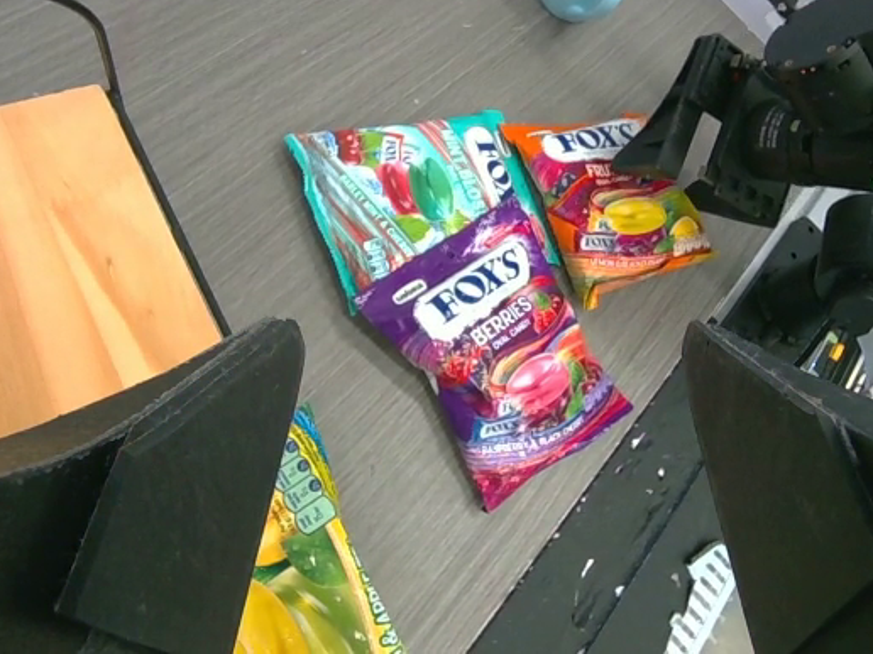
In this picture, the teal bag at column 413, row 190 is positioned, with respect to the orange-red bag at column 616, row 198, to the left.
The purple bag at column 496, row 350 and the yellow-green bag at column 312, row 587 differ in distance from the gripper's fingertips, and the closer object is the yellow-green bag.
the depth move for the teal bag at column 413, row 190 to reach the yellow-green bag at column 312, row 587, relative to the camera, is closer
